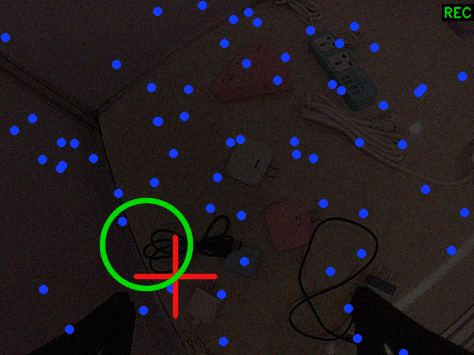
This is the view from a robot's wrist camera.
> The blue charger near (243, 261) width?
0.043 m, roughly.
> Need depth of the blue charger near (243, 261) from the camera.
I'd estimate 0.336 m.
